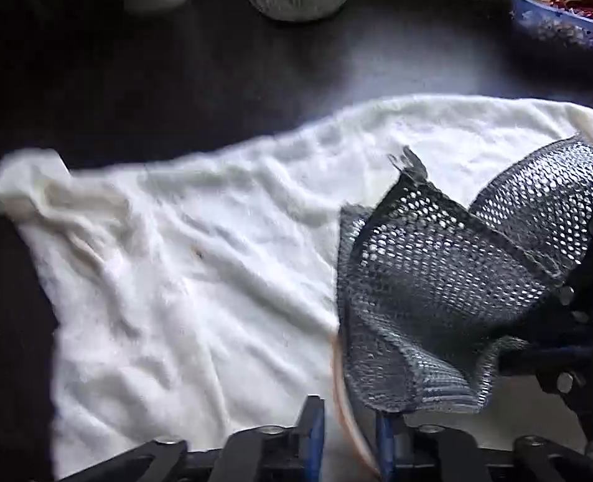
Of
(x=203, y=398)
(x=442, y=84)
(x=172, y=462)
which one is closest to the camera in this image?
(x=172, y=462)

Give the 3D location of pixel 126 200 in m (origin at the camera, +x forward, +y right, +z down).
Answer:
(0.253, -0.097, -0.025)

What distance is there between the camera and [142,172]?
27.4cm

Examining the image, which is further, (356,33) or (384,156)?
(356,33)

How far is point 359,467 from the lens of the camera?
186mm

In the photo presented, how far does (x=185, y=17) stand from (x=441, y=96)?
0.240 metres

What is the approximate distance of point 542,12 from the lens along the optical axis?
0.291 metres

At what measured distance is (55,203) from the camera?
25.7 centimetres

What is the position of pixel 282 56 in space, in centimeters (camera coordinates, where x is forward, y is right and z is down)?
(33.7, -1.3, -14.1)

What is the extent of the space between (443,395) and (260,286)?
12.1cm

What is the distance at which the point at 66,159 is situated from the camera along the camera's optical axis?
29.6cm

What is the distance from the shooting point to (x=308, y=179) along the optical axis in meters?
0.268

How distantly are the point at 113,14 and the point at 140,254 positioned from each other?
0.300 meters

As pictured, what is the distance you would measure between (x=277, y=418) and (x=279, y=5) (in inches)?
12.40

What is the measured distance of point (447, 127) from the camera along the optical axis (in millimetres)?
286

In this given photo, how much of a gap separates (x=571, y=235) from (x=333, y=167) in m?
0.150

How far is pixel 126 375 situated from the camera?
0.668 ft

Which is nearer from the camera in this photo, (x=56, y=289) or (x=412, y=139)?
(x=56, y=289)

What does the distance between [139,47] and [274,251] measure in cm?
24.1

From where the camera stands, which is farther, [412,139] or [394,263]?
[412,139]

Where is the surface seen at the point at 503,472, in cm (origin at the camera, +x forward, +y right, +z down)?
(8.1, 4.3, 4.8)

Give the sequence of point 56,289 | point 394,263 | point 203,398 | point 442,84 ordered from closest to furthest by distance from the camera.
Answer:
point 394,263, point 203,398, point 56,289, point 442,84

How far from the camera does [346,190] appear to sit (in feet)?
0.864
